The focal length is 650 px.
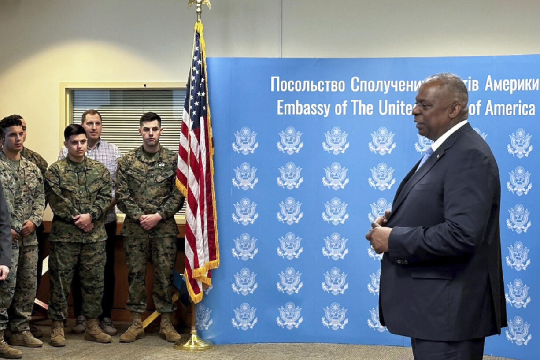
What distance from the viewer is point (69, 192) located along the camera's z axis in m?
4.83

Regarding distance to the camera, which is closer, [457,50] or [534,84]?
[534,84]

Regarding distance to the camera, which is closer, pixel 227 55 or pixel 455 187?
pixel 455 187

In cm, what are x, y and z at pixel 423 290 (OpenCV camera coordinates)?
(51, 37, 216)

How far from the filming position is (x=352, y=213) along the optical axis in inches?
183

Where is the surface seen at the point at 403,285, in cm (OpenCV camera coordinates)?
(45, 36, 220)

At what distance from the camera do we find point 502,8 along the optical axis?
213 inches

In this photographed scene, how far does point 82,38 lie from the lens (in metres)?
6.12

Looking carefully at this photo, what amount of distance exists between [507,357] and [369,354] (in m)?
0.92

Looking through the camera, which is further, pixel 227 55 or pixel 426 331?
pixel 227 55

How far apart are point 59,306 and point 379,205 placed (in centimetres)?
247

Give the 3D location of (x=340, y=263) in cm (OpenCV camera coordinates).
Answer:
(50, 60, 467)

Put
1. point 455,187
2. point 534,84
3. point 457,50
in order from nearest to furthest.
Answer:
point 455,187 → point 534,84 → point 457,50

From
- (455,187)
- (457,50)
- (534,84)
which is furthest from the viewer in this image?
(457,50)

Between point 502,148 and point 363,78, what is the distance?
3.46 feet

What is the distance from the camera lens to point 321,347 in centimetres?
464

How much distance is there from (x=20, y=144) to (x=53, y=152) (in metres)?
1.50

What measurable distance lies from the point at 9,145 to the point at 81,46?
183 centimetres

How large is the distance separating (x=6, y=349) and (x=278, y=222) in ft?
6.68

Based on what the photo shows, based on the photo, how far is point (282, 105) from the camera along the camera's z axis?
4648 mm

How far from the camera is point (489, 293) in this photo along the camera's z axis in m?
2.17

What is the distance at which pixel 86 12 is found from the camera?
20.0ft

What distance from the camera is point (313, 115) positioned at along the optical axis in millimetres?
4645
